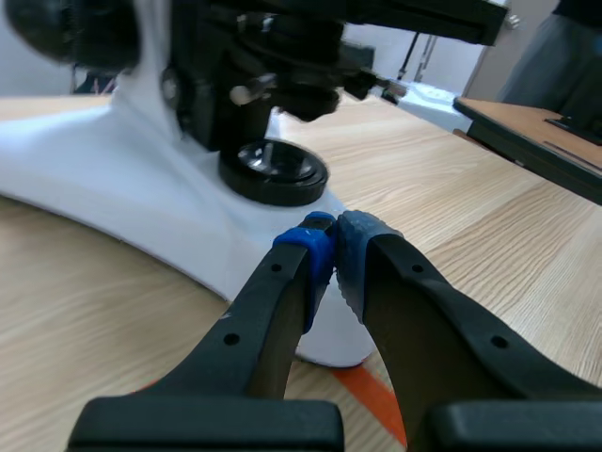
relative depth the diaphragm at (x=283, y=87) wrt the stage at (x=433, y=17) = 0.9 inches
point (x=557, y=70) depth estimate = 43.5 inches
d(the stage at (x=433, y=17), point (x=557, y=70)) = 49.6 inches
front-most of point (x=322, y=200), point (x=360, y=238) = point (x=360, y=238)
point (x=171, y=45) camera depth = 8.0 inches
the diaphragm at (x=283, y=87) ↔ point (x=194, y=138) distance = 3.2 inches
